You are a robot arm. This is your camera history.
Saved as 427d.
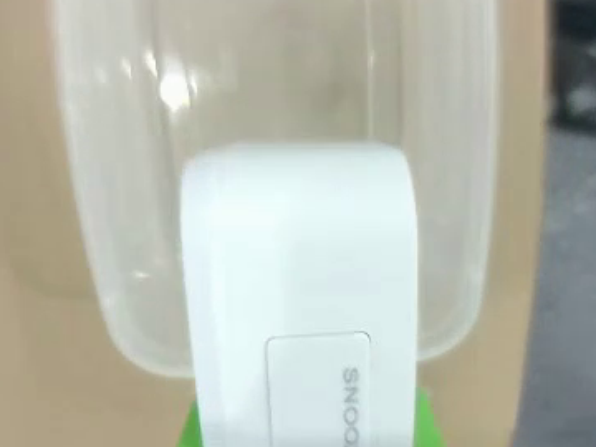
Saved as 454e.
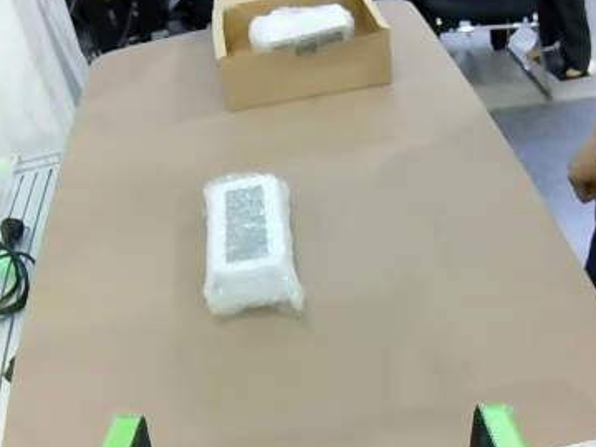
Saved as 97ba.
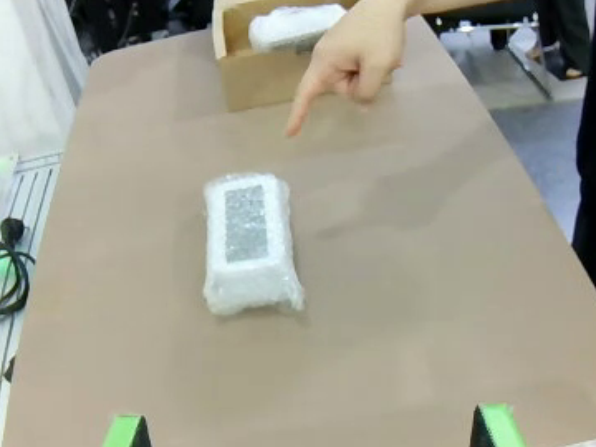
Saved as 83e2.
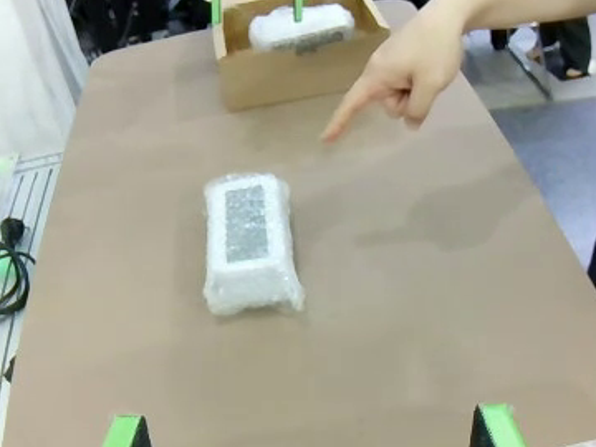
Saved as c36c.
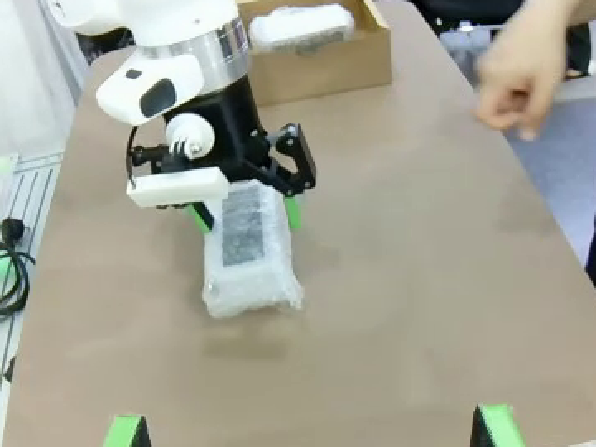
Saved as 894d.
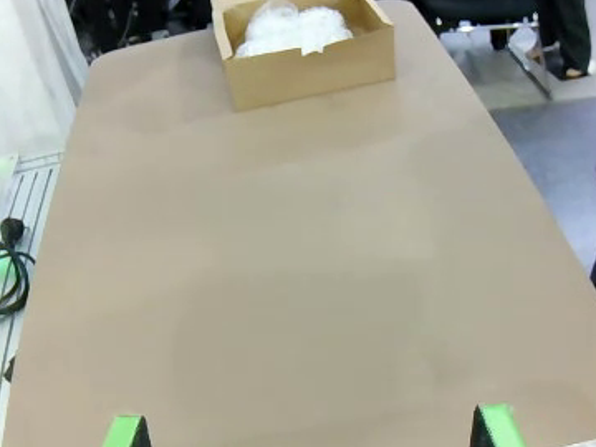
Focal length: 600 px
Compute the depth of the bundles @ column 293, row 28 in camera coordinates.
around 85.4 centimeters

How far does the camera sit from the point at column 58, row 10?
around 216.9 centimeters

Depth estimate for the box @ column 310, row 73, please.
around 82.8 centimeters

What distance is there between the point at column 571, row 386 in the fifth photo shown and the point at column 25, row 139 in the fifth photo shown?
around 204.6 centimeters

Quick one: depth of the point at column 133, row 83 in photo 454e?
around 95.9 centimeters

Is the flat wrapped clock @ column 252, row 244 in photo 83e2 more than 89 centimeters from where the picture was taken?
no

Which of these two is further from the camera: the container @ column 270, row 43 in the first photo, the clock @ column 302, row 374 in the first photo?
the container

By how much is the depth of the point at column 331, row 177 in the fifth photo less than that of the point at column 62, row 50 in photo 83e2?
144.3 centimeters

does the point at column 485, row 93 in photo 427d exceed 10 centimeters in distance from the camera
yes

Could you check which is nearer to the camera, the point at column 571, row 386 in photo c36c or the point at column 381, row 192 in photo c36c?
the point at column 571, row 386 in photo c36c

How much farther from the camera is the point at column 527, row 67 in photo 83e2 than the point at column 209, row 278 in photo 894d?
190.5 centimeters

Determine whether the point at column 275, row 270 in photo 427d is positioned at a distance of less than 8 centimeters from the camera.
no

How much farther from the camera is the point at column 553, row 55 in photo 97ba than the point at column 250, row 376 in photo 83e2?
192.6 centimeters

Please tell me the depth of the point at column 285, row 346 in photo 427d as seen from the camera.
around 10.7 centimeters

